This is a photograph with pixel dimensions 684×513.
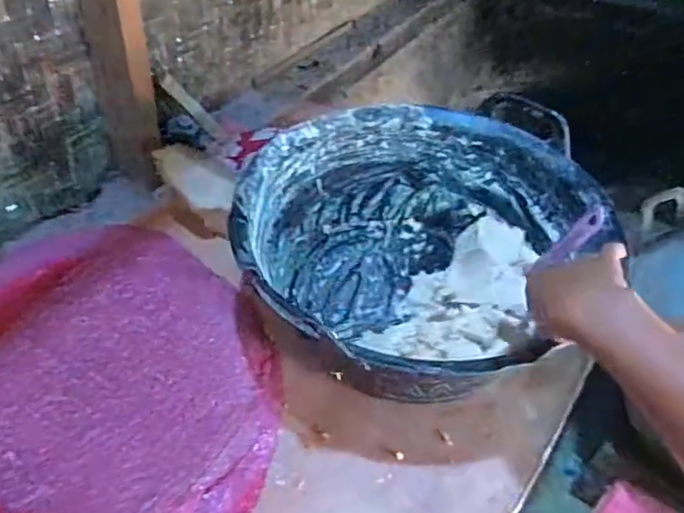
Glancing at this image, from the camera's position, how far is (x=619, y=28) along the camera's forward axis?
191.7cm

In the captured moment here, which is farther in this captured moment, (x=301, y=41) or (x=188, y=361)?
(x=301, y=41)

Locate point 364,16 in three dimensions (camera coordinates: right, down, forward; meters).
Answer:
(0.061, -0.673, 1.623)

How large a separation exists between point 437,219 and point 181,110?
518 mm

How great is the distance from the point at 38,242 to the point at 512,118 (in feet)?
2.273

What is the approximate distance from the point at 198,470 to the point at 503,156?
551 millimetres

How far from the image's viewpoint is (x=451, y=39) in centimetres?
204.5

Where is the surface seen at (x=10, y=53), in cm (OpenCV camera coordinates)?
(-48.7, -29.8, 81.0)

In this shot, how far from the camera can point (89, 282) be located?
30.10 inches

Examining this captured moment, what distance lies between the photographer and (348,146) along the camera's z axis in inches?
31.74

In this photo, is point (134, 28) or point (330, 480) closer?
point (330, 480)

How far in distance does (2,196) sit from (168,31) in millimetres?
412

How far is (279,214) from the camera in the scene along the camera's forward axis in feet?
2.485

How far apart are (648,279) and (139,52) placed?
0.773 m

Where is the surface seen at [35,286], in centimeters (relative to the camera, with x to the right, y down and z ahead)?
(-42.3, 4.2, 76.4)

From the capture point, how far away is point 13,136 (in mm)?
875

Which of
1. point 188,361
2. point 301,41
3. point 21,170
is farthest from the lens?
point 301,41

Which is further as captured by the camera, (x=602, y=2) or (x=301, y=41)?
(x=602, y=2)

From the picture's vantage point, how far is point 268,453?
622 millimetres

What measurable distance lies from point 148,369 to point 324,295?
25.0 centimetres

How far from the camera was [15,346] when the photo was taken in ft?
2.248

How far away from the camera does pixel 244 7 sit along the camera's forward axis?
46.03 inches

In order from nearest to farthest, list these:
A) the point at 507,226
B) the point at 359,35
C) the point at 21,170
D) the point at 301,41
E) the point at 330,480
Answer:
the point at 330,480 < the point at 507,226 < the point at 21,170 < the point at 301,41 < the point at 359,35
